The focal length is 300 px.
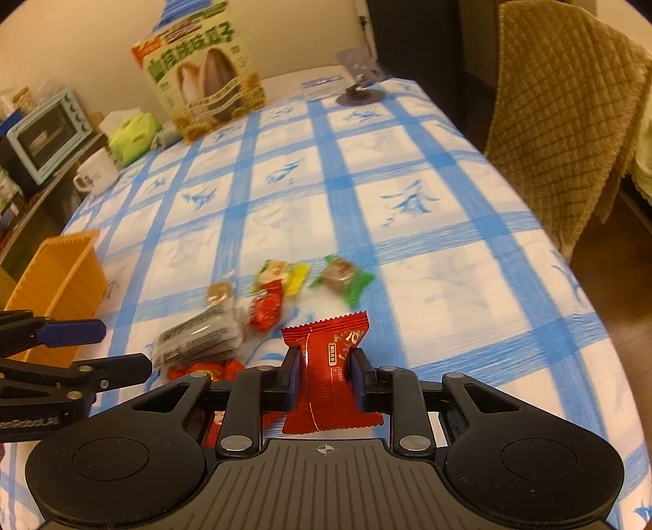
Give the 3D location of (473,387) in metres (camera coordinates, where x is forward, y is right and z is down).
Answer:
(0.078, 0.043, 0.031)

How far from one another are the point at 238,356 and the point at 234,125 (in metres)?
0.479

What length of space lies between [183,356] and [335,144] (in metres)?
0.304

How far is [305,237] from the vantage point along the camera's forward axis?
0.267 meters

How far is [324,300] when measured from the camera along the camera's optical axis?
0.222m

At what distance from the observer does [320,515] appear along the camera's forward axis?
3.9 cm

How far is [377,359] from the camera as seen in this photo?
186 mm

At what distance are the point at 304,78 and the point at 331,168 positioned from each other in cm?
47.3

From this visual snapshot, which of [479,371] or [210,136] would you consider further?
[210,136]

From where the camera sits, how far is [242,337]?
7.76 inches

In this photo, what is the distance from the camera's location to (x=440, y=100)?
812mm

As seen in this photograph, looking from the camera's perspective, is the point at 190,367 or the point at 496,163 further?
the point at 496,163

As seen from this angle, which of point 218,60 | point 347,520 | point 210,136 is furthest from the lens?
point 210,136

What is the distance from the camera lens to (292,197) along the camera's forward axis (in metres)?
0.309

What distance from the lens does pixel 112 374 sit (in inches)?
5.21

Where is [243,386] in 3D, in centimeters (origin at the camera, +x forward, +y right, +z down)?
(8.1, -2.4, 3.0)

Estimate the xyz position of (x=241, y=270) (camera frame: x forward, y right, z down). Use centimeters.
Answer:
(26.1, -7.4, -1.0)

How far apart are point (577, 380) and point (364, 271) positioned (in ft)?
0.570

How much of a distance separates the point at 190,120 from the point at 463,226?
0.520m

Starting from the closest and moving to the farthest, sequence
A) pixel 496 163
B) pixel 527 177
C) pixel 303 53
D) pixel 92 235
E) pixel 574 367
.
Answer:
pixel 574 367
pixel 92 235
pixel 527 177
pixel 496 163
pixel 303 53

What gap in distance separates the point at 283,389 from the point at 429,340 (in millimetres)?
123

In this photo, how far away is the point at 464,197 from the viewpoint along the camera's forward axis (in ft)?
0.834

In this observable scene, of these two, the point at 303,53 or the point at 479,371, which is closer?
the point at 479,371
